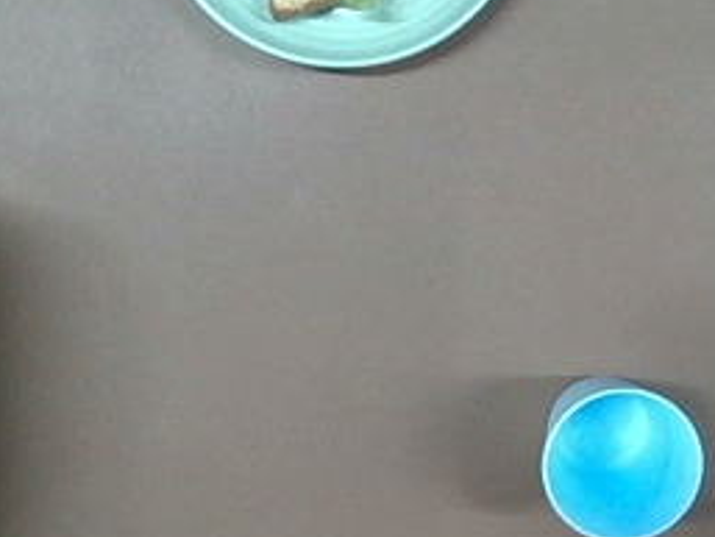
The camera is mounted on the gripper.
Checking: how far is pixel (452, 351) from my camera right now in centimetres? 59.5 centimetres
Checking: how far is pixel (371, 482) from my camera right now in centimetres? 60.8 centimetres
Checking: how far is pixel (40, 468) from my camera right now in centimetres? 62.6 centimetres
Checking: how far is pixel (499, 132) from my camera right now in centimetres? 58.0 centimetres
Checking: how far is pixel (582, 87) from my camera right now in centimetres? 57.4 centimetres
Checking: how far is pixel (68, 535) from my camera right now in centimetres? 62.8 centimetres
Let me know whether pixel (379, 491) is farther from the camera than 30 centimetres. Yes
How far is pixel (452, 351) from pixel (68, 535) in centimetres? 24.7 centimetres
